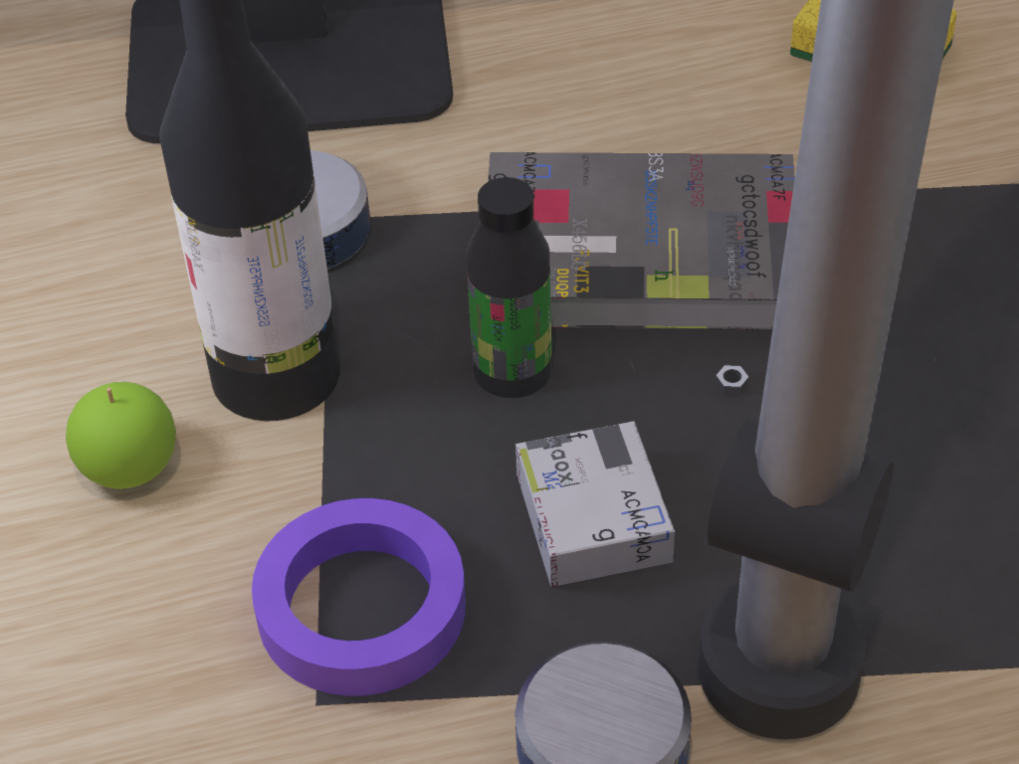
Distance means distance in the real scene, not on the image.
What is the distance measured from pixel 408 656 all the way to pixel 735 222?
36.5cm

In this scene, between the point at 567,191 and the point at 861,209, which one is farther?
the point at 567,191

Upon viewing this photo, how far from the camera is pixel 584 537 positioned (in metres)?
0.999

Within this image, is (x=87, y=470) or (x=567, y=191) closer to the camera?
(x=87, y=470)

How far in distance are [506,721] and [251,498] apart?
0.671 ft

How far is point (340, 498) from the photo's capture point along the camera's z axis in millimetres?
1058

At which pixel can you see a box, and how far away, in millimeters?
(594, 503), 1015 millimeters

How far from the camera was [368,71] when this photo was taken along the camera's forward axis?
130.1 cm

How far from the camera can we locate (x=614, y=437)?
41.18 inches

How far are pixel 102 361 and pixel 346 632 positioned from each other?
253 mm

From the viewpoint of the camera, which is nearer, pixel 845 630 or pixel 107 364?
pixel 845 630

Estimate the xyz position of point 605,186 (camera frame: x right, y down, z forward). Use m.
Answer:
(0.060, -0.122, 1.189)

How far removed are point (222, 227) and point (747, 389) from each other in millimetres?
320

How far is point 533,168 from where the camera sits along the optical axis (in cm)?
120.3

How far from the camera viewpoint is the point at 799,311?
77.8cm

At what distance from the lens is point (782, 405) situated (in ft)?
2.666

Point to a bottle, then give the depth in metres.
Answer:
(509, 291), 1.043 metres

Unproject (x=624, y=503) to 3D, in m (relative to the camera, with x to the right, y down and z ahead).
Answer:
(0.061, 0.065, 1.014)

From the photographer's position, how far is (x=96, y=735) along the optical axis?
95.9cm
